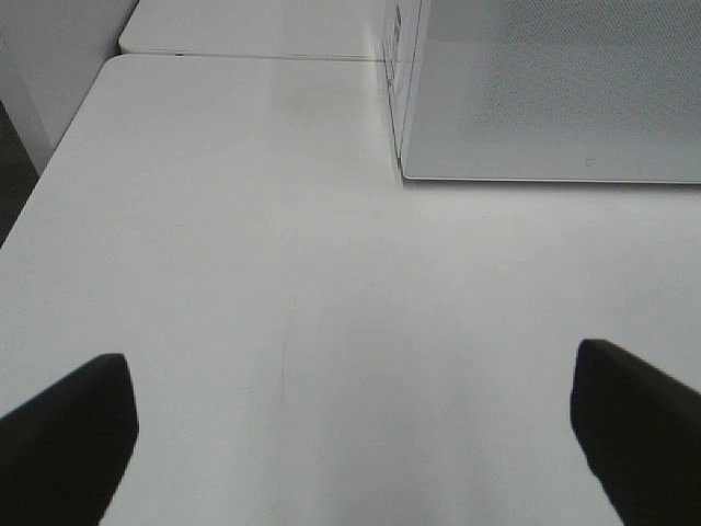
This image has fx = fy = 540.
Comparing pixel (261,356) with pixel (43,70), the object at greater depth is pixel (43,70).
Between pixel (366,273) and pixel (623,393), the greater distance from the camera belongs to pixel (366,273).
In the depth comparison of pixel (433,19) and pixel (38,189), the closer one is pixel (433,19).
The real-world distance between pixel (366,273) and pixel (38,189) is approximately 32 centimeters.
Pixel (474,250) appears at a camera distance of 49 centimeters.
